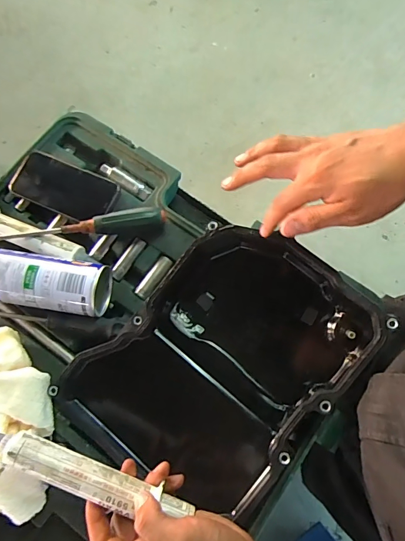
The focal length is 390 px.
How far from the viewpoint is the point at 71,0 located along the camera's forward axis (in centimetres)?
191.7

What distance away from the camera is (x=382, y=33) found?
1.875 metres

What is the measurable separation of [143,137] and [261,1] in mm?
948

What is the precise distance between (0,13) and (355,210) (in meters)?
2.229

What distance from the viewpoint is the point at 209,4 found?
1910 millimetres

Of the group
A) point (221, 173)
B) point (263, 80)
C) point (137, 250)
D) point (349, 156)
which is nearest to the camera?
point (349, 156)

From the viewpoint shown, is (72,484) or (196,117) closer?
(72,484)

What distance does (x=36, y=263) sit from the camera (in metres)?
0.474

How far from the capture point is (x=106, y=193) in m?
0.545

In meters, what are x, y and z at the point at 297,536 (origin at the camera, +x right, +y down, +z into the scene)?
(0.306, 0.859, 1.235)

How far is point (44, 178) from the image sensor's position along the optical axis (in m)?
0.551

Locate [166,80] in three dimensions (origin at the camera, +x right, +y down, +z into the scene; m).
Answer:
(-0.165, -0.857, 1.773)

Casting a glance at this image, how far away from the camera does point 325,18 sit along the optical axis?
1891mm

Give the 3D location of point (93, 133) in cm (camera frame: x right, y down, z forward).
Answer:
(-16.3, -20.6, 58.8)

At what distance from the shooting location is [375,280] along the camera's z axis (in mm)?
1578

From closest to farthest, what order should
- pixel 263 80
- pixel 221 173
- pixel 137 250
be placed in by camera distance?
1. pixel 137 250
2. pixel 221 173
3. pixel 263 80

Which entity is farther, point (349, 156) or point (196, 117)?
point (196, 117)

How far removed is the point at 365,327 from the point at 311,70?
1.666 m

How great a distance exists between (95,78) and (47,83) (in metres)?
0.245

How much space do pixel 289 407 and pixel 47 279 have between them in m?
0.324

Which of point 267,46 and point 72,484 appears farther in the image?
point 267,46

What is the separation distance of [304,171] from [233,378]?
0.254m

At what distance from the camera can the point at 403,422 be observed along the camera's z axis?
32.1 cm
